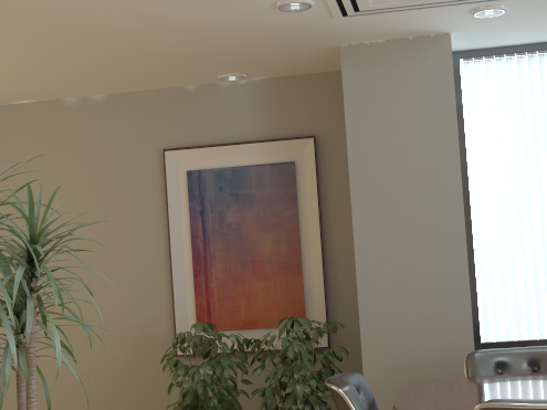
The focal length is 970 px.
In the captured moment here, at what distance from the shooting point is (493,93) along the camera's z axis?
300 inches

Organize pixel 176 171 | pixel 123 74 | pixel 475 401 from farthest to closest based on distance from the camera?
pixel 176 171 > pixel 123 74 > pixel 475 401

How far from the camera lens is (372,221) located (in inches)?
275

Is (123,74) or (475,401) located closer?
(475,401)

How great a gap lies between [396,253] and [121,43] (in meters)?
2.41

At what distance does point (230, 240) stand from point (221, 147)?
77cm

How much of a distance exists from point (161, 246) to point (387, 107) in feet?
7.79

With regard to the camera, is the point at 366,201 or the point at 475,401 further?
the point at 366,201

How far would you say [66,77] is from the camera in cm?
760

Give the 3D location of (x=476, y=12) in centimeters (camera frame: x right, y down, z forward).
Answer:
(132, -125, 634)

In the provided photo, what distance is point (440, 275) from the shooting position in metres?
6.87

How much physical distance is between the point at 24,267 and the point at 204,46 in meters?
3.87

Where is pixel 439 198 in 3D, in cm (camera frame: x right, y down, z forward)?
(118, -5, 690)

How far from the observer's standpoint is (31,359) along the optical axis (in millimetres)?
3398

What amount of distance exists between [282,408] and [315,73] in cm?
273

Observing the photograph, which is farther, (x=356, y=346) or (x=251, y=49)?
(x=356, y=346)

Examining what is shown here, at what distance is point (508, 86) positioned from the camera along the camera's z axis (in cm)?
759

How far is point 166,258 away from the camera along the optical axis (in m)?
8.20

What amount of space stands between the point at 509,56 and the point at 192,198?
280 centimetres

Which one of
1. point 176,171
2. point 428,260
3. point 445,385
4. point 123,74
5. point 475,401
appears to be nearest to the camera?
point 475,401

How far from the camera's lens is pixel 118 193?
8294mm

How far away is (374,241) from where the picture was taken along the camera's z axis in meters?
6.96

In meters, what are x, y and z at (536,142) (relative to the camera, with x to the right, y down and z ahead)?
(2.03, -0.49, 7.54)
